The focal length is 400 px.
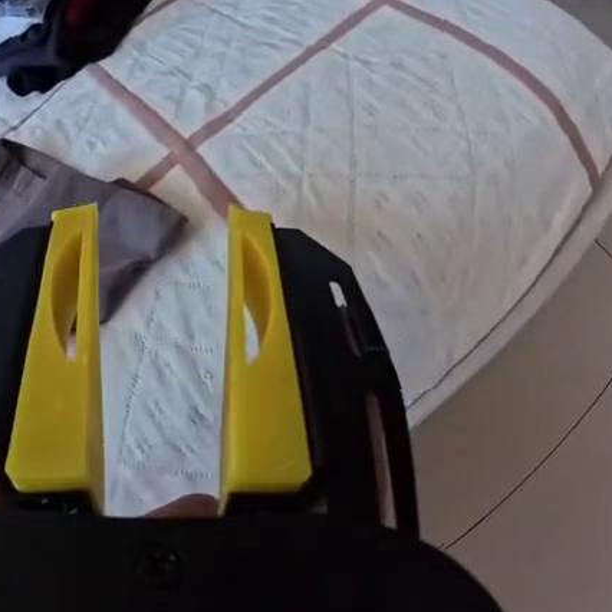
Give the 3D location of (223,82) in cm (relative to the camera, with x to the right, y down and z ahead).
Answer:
(-4.3, -13.5, 21.7)

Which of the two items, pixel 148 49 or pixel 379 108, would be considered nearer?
pixel 379 108

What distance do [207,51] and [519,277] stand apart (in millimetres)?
233

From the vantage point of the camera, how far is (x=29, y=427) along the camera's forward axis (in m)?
0.056

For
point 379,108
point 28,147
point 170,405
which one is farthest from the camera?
point 28,147

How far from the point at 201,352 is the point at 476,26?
9.64 inches

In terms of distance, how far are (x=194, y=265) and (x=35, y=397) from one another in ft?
0.395

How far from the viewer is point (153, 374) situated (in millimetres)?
162

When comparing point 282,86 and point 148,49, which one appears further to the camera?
point 148,49

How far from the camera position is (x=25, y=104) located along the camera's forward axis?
272 mm

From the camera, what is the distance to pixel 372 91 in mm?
196

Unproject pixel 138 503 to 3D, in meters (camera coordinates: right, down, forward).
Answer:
(-0.068, 0.089, 0.156)

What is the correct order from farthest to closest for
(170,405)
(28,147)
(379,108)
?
(28,147) > (379,108) > (170,405)

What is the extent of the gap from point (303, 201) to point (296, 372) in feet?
0.376

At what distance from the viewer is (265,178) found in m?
0.185

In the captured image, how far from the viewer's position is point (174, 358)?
16.4cm

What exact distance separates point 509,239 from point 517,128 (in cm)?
6.0

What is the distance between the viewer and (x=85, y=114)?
23.9cm

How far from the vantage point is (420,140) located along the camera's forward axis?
0.599 feet

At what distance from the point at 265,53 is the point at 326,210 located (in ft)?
0.415

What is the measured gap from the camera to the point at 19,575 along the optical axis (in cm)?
3.7

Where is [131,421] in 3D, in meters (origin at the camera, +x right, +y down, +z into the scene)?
(-0.072, 0.051, 0.158)

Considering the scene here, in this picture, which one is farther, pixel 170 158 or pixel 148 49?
pixel 148 49
